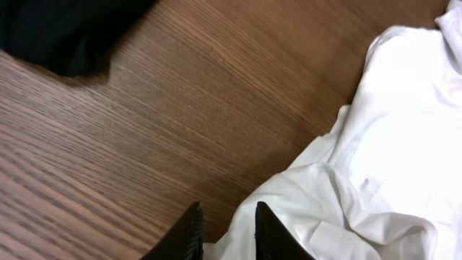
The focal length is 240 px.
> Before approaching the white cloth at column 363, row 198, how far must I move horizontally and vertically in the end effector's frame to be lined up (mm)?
It's 117 mm to the right and 72 mm down.
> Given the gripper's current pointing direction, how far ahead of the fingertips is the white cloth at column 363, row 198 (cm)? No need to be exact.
Approximately 9 cm.
